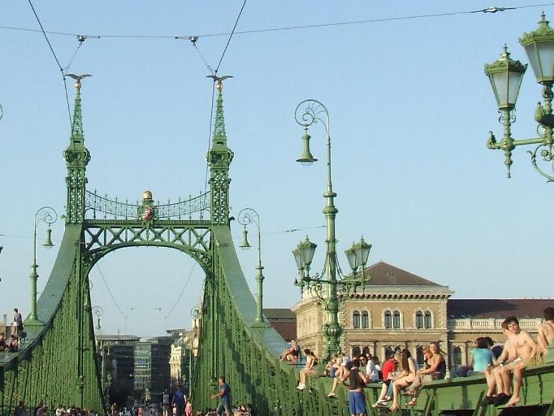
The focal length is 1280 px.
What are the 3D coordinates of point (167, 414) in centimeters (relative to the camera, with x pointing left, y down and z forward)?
(526, 993, 6201)

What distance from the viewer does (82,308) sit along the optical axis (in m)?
57.7

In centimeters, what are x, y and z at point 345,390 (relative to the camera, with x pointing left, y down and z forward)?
(-138, 369, 2655)

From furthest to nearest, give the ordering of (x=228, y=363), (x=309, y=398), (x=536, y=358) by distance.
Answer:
(x=228, y=363) > (x=309, y=398) > (x=536, y=358)

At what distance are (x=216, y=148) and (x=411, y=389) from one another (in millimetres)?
37510

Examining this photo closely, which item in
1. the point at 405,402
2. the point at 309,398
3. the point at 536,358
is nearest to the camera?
the point at 536,358

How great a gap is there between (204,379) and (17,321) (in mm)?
21823

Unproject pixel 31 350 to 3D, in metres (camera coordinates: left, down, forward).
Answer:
(7.54, 4.40, 39.27)

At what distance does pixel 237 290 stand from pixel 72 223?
10.4 m

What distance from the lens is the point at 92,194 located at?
58.0 m

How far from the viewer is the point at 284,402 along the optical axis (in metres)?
35.8

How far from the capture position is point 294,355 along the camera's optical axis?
3522cm

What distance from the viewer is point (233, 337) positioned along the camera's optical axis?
161 feet

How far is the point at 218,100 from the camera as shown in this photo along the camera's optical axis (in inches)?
2261

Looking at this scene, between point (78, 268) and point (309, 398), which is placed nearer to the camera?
point (309, 398)

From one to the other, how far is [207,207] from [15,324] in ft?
67.6

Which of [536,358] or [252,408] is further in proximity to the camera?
[252,408]

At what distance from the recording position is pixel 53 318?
44.1 metres

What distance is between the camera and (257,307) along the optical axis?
44890 mm

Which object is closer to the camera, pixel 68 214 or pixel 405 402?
pixel 405 402

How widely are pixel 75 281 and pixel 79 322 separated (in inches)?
93.9

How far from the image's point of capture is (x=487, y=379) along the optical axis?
15.7 meters

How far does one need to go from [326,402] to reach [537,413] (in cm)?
1303
